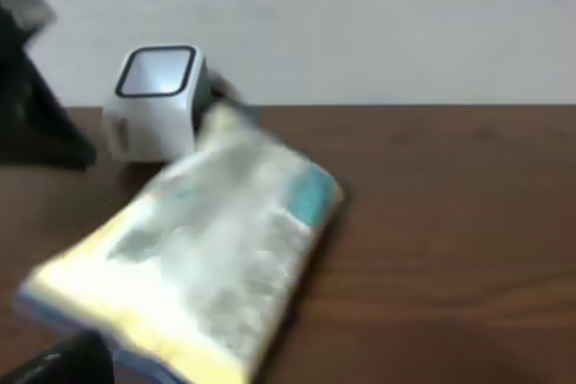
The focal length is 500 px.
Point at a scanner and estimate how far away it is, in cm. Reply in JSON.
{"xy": [155, 99], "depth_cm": 48.2}
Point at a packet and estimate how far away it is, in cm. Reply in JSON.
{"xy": [198, 268], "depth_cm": 26.6}
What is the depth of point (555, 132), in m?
0.534
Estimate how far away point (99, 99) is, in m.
0.634
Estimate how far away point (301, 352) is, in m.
0.301
